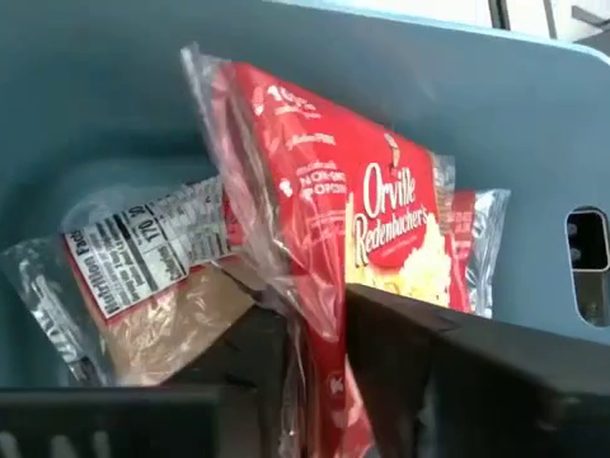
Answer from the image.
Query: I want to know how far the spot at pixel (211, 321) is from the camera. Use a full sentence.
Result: From where the picture was taken, the spot at pixel (211, 321) is about 0.138 m away.
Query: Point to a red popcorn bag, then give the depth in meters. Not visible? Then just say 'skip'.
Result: (375, 218), 0.117 m
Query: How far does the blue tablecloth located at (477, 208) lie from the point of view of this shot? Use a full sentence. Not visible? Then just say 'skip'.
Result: skip
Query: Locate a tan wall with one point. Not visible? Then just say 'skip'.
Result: skip
